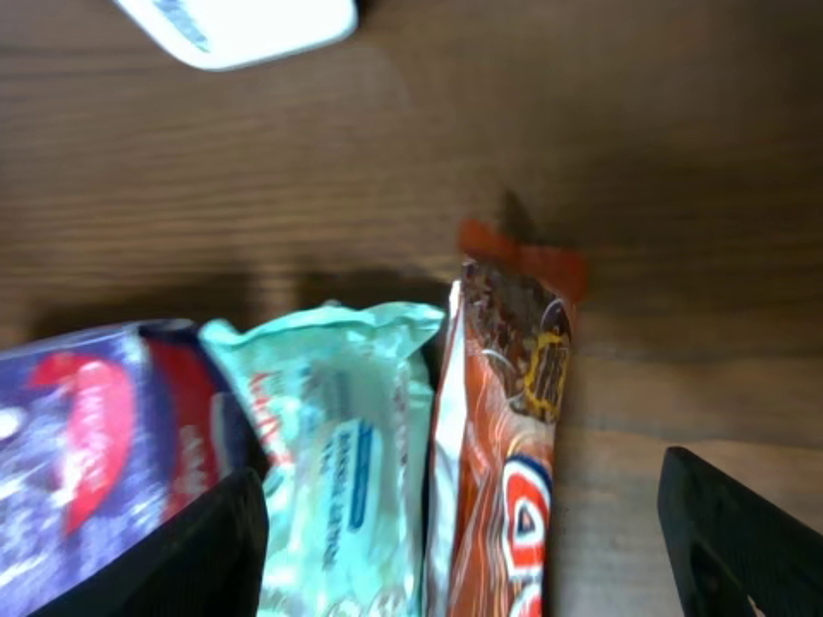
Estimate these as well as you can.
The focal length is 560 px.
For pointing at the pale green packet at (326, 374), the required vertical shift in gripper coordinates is down.
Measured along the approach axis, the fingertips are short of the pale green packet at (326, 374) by 3.2 in.
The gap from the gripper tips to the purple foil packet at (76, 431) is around 5.8 in.
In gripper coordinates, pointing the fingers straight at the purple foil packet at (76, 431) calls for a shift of 4.8 in to the left and 1.6 in down.
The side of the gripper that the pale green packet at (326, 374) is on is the left.
